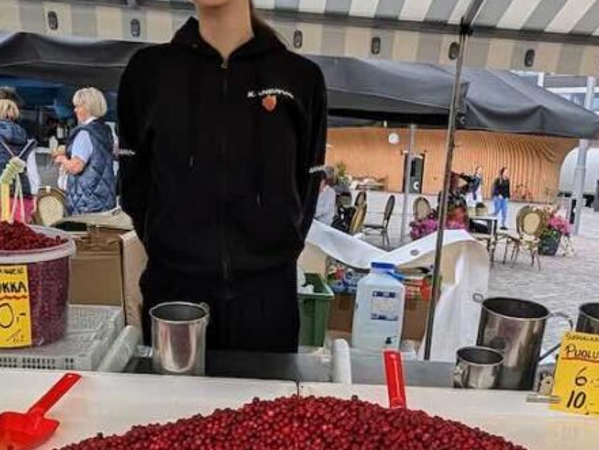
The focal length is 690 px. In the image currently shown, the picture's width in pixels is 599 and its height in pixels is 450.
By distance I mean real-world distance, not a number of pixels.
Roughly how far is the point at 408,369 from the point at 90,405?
2.66 feet

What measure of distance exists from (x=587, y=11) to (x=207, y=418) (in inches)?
110

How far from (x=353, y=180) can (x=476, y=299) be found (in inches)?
604

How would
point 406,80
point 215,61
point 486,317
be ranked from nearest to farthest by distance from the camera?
point 486,317 < point 215,61 < point 406,80

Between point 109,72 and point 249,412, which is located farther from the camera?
point 109,72

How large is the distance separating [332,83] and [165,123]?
291 centimetres

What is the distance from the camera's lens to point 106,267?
10.7 ft

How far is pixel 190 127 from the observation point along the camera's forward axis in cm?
209

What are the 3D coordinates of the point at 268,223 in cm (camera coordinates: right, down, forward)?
(-10, 0, 207)

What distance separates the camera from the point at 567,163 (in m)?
33.9

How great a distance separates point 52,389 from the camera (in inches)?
52.7

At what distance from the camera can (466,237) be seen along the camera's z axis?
4386mm

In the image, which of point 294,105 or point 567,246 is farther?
point 567,246

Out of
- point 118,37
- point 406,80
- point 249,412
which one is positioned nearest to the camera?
point 249,412

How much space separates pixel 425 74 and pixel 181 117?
3.66 metres

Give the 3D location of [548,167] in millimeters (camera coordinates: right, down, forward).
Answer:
(7371, -1589, 21729)

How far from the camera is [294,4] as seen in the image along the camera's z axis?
10.9ft

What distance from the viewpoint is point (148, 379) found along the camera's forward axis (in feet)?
4.83

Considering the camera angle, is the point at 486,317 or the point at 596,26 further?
the point at 596,26

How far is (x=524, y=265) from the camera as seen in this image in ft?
34.7

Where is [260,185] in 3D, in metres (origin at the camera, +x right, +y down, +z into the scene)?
(-0.13, -0.11, 2.09)

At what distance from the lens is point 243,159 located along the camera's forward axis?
208 centimetres

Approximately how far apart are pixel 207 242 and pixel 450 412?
91 cm
